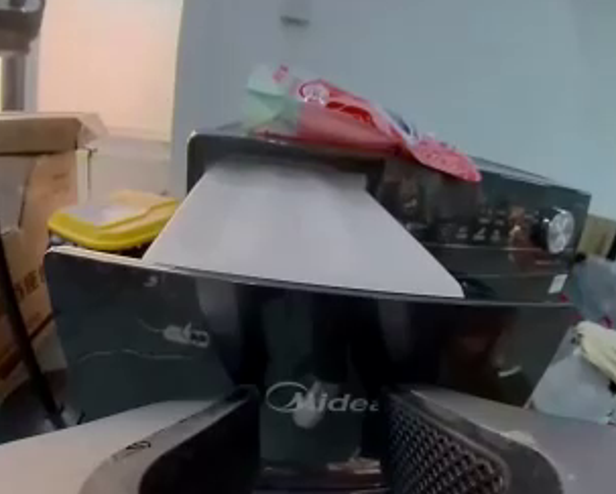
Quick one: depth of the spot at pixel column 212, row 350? 9.8 cm or so.
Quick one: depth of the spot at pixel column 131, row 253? 74.7 cm or so.
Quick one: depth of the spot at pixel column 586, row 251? 133.1 cm or so.
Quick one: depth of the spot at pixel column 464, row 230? 35.1 cm or so.
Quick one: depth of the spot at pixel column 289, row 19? 85.4 cm or so.
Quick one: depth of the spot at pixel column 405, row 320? 9.8 cm or so.
